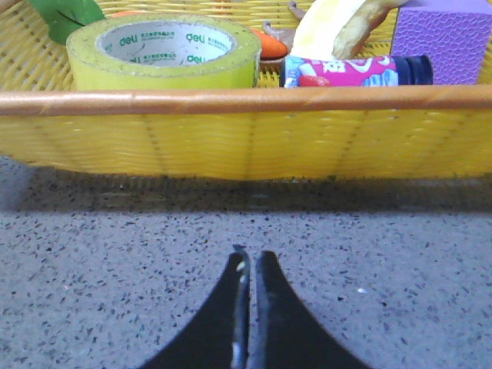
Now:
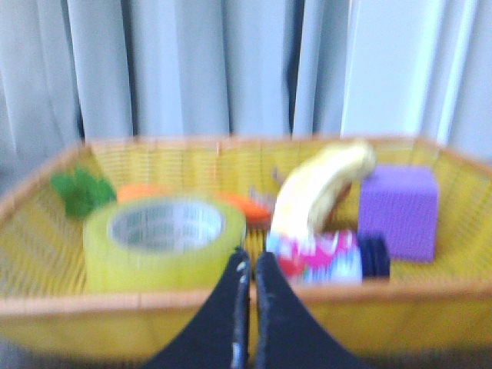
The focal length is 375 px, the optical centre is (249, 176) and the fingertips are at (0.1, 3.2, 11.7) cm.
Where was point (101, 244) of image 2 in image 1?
[89, 53]
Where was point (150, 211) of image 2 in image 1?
[146, 30]
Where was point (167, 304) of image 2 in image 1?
[167, 100]
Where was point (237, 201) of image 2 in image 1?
[250, 28]
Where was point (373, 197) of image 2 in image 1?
[416, 18]
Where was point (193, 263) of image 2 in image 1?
[199, 73]
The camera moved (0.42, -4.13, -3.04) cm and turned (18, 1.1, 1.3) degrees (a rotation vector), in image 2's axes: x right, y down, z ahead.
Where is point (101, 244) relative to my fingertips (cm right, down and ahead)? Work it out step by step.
Same point in image 1: (89, 53)
Lens distortion: small
With the camera's turn undone = (89, 53) rotated by (-18, -1.1, -1.3) degrees = (87, 178)
Disparity in y = 178 - 244 = -66 px
Pixels from centre = 178 - 176 = 2 px
Depth = (focal length · move down - pixels from centre · move ahead) / disparity = (375 · (-4.13) - 2 · (-3.04)) / (-66) = (-1548.75 - (-6.08)) / (-66) = -1542.67 / (-66) = 23.4 cm
Right of the camera = (x - centre x) · depth / focal length = (101 - 249) · 23.4 / 375 = -9.2 cm
Down from the camera = (y - centre y) · depth / focal length = (244 - 176) · 23.4 / 375 = 4.2 cm
Offset = (right, down, depth) - fingertips = (-9.2, 4.2, 23.4) - (0.1, 3.2, 11.7) = (-9.3, 1.0, 11.7) cm
If I closed now, would that point be between the fingertips? no
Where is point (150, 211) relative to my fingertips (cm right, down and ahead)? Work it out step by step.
Same point in image 1: (146, 30)
Lens distortion: small
With the camera's turn undone = (146, 30) rotated by (-18, -1.1, -1.3) degrees = (143, 156)
Disparity in y = 156 - 211 = -55 px
Pixels from centre = 156 - 176 = -20 px
Depth = (focal length · move down - pixels from centre · move ahead) / disparity = (375 · (-4.13) - (-20) · (-3.04)) / (-55) = (-1548.75 - 60.8) / (-55) = -1609.55 / (-55) = 29.3 cm
Right of the camera = (x - centre x) · depth / focal length = (150 - 249) · 29.3 / 375 = -7.7 cm
Down from the camera = (y - centre y) · depth / focal length = (211 - 176) · 29.3 / 375 = 2.7 cm
Offset = (right, down, depth) - fingertips = (-7.7, 2.7, 29.3) - (0.1, 3.2, 11.7) = (-7.8, -0.5, 17.6) cm
If I closed now, would that point be between the fingertips? no
